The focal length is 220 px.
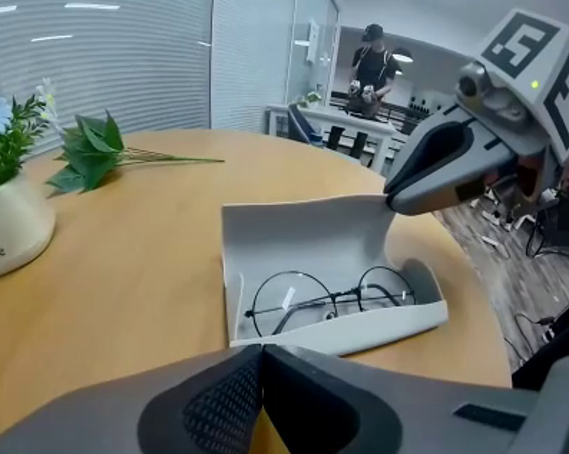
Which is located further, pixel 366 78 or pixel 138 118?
pixel 366 78

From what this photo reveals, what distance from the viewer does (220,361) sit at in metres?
0.08

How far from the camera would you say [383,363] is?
12.2cm

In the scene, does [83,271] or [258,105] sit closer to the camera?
[83,271]

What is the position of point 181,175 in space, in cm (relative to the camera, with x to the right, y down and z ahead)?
(-16.6, -8.7, 32.3)

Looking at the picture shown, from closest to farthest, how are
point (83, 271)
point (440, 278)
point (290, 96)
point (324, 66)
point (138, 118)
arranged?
point (83, 271) → point (440, 278) → point (138, 118) → point (290, 96) → point (324, 66)

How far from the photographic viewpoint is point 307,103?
175.9 centimetres

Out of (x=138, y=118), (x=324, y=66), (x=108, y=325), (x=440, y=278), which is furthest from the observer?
(x=324, y=66)

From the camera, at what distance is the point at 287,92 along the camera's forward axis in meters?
2.01

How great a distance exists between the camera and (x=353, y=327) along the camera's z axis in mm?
128

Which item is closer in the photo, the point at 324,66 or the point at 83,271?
the point at 83,271

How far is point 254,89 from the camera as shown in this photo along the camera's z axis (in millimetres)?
1462

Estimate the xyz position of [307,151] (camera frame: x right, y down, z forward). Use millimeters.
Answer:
(62, -199, 554)

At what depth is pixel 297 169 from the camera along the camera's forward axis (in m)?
0.41

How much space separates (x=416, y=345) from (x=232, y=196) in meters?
0.26

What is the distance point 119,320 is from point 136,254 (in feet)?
0.23

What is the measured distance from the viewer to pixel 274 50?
5.006 feet

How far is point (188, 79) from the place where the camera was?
88.6 centimetres

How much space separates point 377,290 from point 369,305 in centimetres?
2.1

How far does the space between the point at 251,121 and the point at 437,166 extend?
1650mm

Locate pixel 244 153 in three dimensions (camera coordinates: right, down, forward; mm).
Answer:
(-86, -162, 458)

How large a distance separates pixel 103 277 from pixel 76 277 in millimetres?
28

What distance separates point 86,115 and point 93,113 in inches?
1.13
